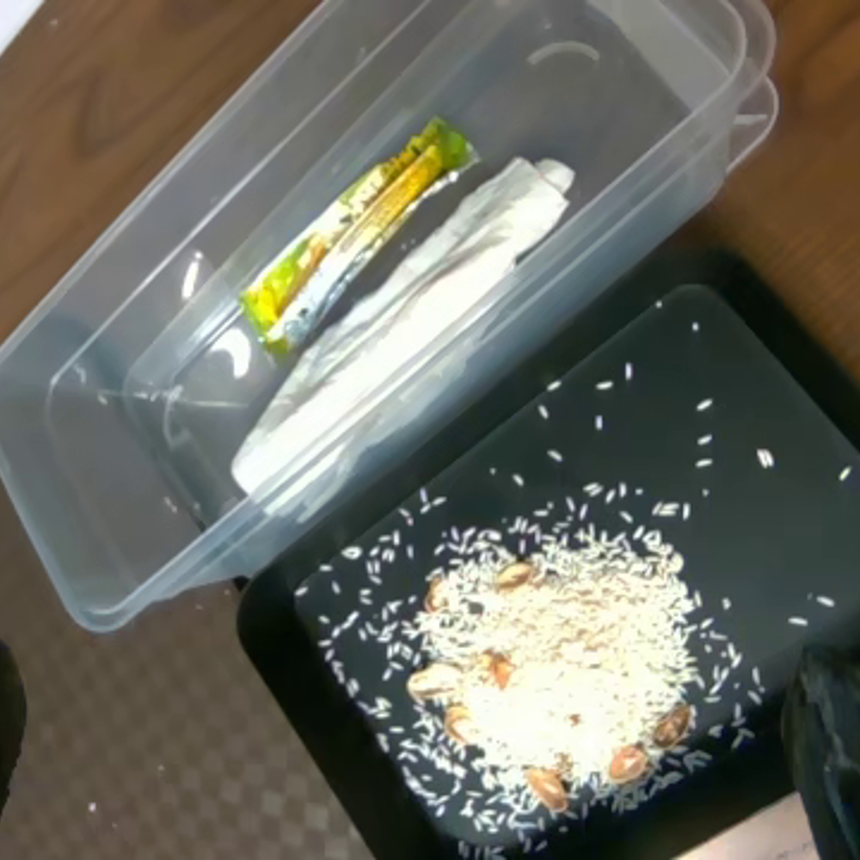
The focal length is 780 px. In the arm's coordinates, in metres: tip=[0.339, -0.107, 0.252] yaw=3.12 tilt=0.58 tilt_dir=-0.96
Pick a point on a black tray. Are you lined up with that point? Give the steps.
Black tray: pixel (839, 526)
Spot straight below the gripper: (612, 526)
Error right in the image ≈ 0.086 m
Error up in the image ≈ 0.003 m
Image right, in the arm's axes = (cos(yaw), sin(yaw)) = (cos(3.12), sin(3.12)) = (-1.000, 0.022)
Image up, in the arm's axes = (-sin(yaw), cos(yaw)) = (-0.022, -1.000)
Move = error right × image right + error up × image up = 0.086 × (-1.000, 0.022) + 0.003 × (-0.022, -1.000) = (-0.086, -0.001) m
Target = tip + move = (0.339, -0.107) + (-0.086, -0.001) = (0.253, -0.108) m
Length of the move = √((-0.086)² + (-0.001)²) = 0.086 m
Lined up (within 0.02 m)? 0.086 ≥ 0.02, so no
